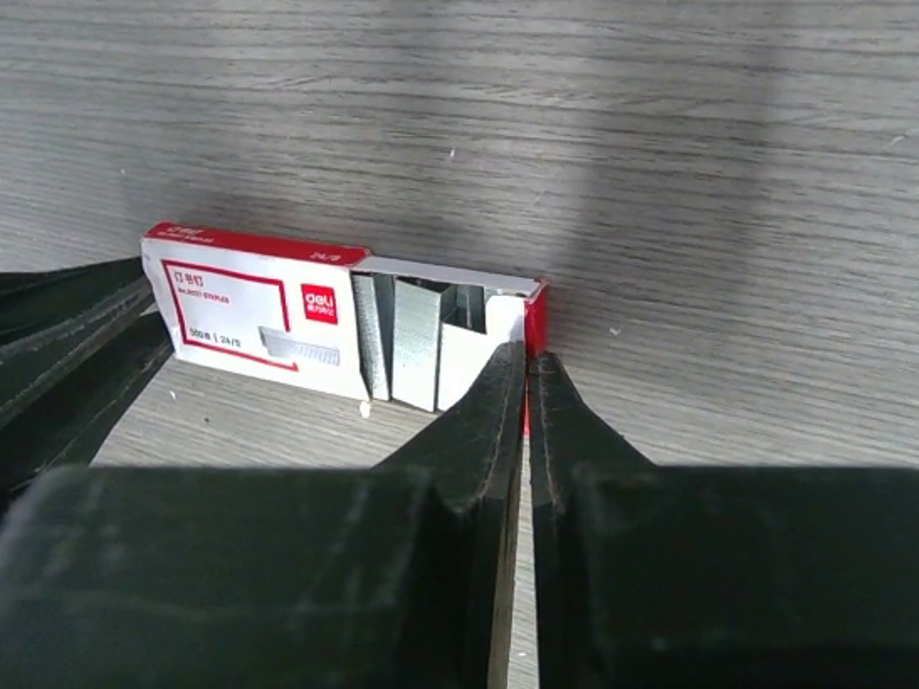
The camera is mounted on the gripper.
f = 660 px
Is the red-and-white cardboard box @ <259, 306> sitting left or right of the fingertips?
left
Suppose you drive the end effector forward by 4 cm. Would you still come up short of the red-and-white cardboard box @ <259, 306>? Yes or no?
no
